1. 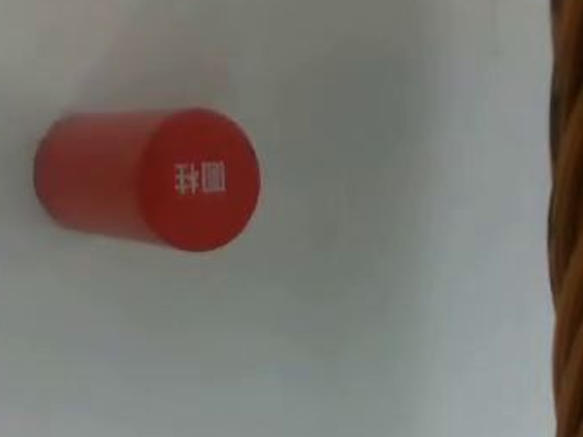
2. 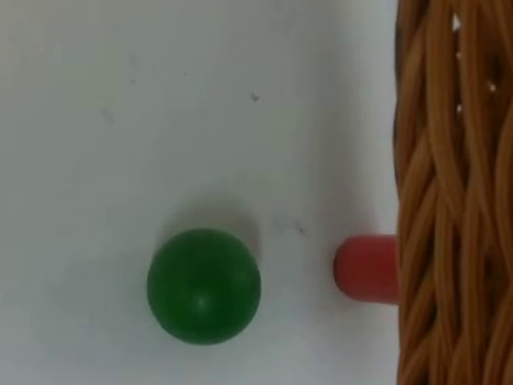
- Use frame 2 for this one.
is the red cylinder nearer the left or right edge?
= right
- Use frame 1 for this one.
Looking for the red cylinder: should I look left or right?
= left
